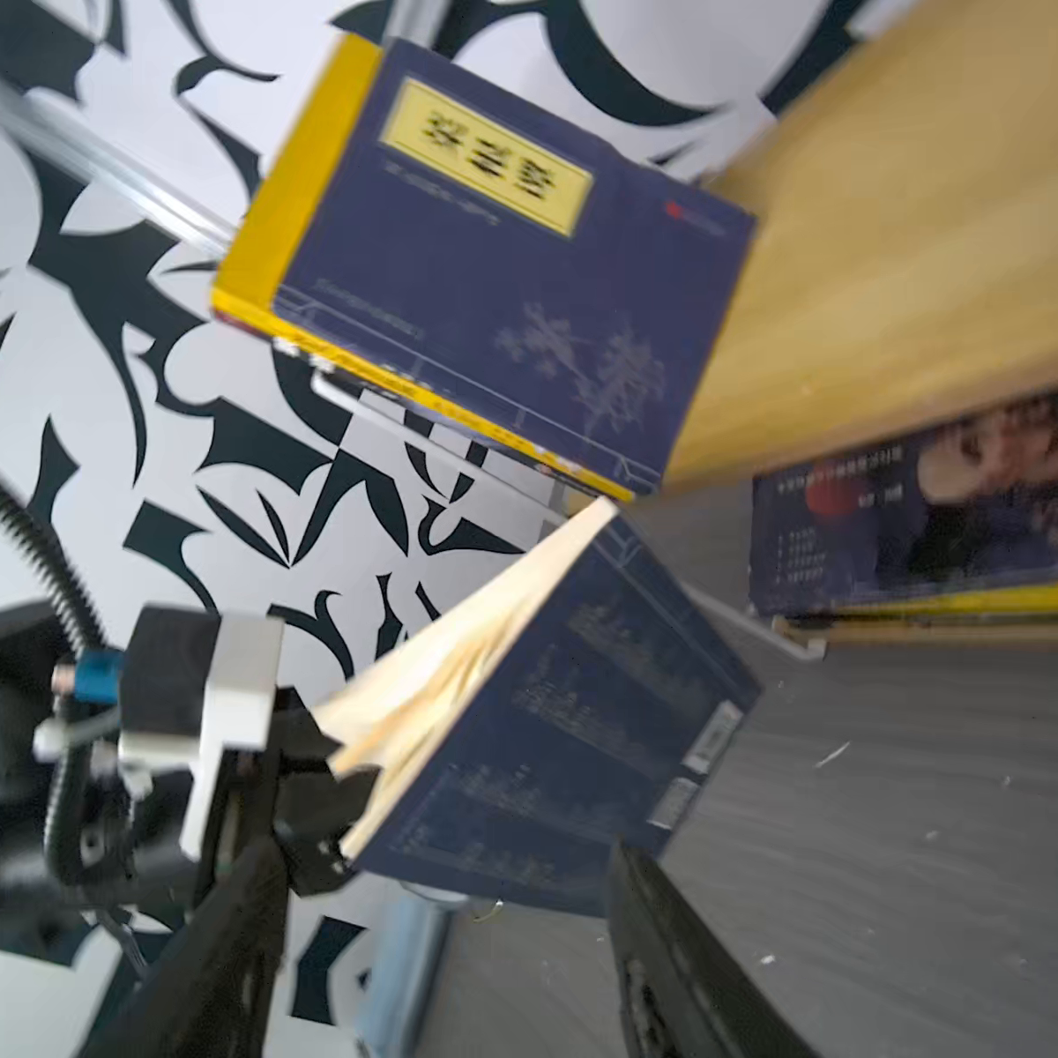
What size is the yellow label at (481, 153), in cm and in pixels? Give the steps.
Physical size ~ 9.2 cm
Opposite edges: (392, 107), (582, 206)
Apparent size = sqrt((582 - 392)**2 + (206 - 107)**2) = 214 px
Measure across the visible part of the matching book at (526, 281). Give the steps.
Physical size ~ 20.9 cm
Opposite edges: (277, 161), (704, 367)
Apparent size = sqrt((704 - 277)**2 + (367 - 161)**2) = 474 px
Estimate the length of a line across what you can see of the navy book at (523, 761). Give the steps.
Physical size ~ 12.6 cm
Opposite edges: (377, 873), (707, 622)
Apparent size = sqrt((707 - 377)**2 + (873 - 622)**2) = 415 px
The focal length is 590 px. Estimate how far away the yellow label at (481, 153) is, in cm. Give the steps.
Distance from the camera = focal length * physical size / apparent size = 590 * 9.2 / 214 = 25.4 cm
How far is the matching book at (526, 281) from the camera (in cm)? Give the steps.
Distance from the camera = focal length * physical size / apparent size = 590 * 20.9 / 474 = 26.0 cm
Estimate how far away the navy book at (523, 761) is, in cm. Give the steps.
Distance from the camera = focal length * physical size / apparent size = 590 * 12.6 / 415 = 17.9 cm
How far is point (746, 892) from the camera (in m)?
0.374
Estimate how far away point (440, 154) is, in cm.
25.8
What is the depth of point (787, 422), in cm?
21.3
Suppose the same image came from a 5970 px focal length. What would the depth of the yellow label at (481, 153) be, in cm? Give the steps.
Distance from the camera = focal length * physical size / apparent size = 5970 * 9.2 / 214 = 256.7 cm
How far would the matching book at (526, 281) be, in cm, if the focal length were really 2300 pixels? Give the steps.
Distance from the camera = focal length * physical size / apparent size = 2300 * 20.9 / 474 = 101.4 cm
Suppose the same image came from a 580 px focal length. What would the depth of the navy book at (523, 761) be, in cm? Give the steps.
Distance from the camera = focal length * physical size / apparent size = 580 * 12.6 / 415 = 17.6 cm
